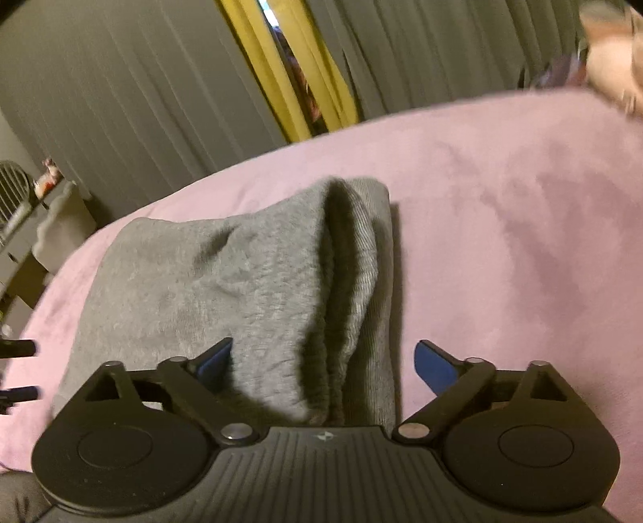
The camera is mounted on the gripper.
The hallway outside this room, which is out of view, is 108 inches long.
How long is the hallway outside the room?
108 inches
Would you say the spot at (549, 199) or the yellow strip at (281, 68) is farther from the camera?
The yellow strip at (281, 68).
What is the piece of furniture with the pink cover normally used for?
Sleeping or resting
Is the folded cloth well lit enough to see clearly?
Yes, it's clearly visible
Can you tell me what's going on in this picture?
A black gripper with blue pads is facing a folded gray cloth on a pink surface, with gray and yellow curtains behind.
